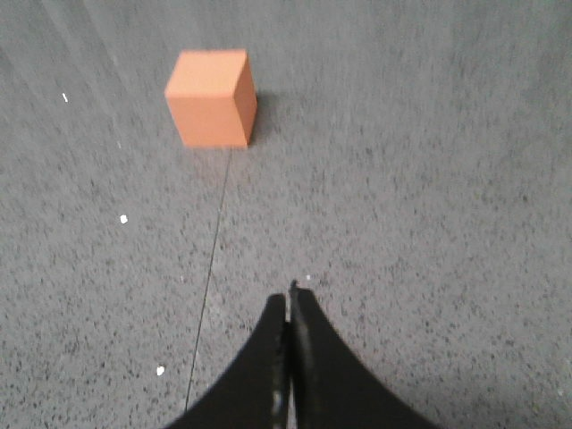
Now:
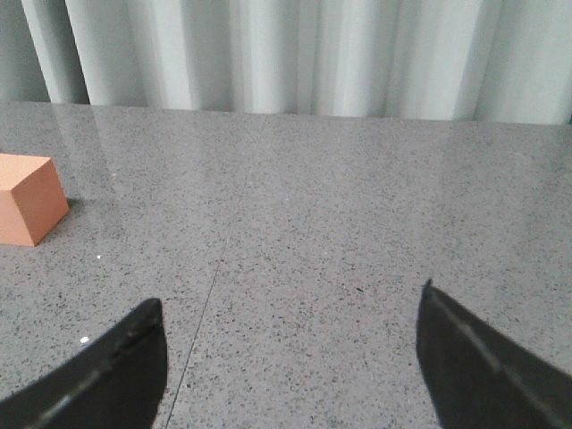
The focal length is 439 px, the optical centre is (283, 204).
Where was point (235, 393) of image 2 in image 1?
[262, 252]
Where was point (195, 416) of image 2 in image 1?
[230, 272]
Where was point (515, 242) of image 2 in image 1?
[527, 83]
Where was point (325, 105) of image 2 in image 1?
out of view
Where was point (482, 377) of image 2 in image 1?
on the gripper
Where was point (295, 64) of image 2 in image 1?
out of view
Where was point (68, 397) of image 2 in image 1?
on the gripper
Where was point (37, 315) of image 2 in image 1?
[77, 202]
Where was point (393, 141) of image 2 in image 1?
out of view
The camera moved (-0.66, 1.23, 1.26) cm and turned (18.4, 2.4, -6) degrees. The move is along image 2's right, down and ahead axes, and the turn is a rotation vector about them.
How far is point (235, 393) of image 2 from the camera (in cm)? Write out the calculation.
Match in image 1: (262, 252)
Lens distortion: small
With the camera's turn undone = (262, 252) rotated by (-18.4, -2.4, 6) degrees = (227, 402)
Parallax in y = 402 - 393 = 9 px, too small to triangulate
Depth: about 28.7 cm
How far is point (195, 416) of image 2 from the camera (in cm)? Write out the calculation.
Match in image 1: (230, 272)
Lens distortion: small
With the camera's turn undone = (230, 272) rotated by (-18.4, -2.4, 6) degrees = (189, 422)
Parallax in x = 189 - 195 = -6 px, too small to triangulate
Depth: about 27.5 cm
